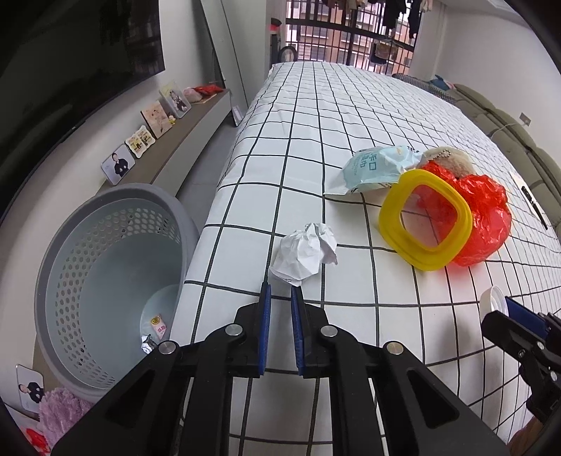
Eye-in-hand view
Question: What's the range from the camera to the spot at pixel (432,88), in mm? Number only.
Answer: 1032

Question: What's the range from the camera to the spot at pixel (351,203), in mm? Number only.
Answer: 184

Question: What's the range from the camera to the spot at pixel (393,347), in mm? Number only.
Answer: 63

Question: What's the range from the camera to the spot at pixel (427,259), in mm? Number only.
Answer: 141

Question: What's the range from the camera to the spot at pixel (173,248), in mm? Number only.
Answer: 295

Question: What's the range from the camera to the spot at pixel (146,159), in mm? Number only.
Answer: 818

